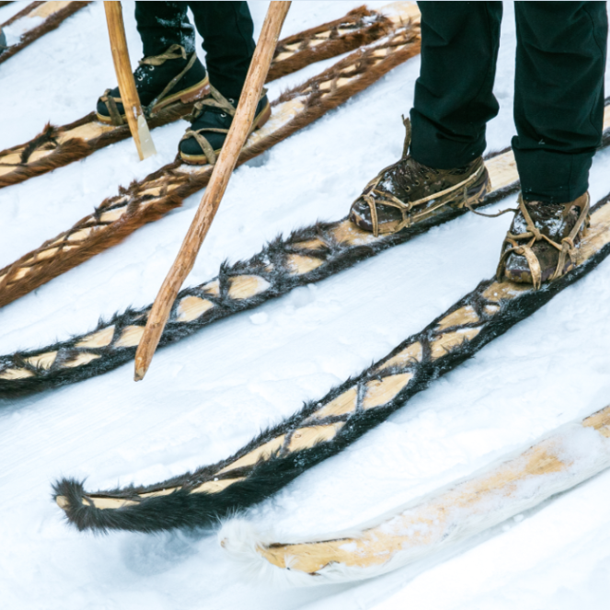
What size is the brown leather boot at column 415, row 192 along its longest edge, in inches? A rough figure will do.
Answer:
11 inches.
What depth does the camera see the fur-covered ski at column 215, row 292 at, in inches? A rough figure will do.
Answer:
59 inches.
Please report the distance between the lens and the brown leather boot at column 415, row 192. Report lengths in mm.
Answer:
1562 millimetres.
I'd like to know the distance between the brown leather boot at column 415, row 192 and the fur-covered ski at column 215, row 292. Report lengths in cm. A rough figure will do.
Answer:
43 centimetres.
